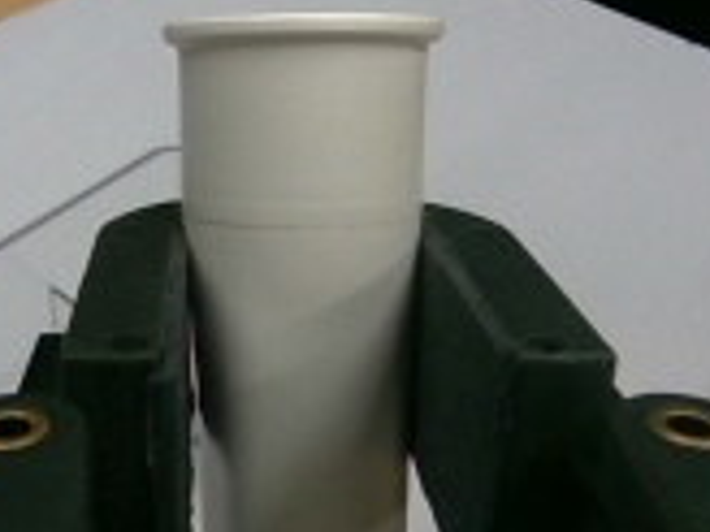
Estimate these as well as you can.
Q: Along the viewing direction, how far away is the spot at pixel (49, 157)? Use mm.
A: 387
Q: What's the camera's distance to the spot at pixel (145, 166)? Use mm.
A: 231
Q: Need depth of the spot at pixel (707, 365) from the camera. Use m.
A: 0.356
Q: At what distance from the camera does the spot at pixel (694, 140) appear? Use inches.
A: 17.9
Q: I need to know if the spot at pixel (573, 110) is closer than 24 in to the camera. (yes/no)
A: Yes.
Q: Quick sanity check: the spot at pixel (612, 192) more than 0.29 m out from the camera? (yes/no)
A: Yes.
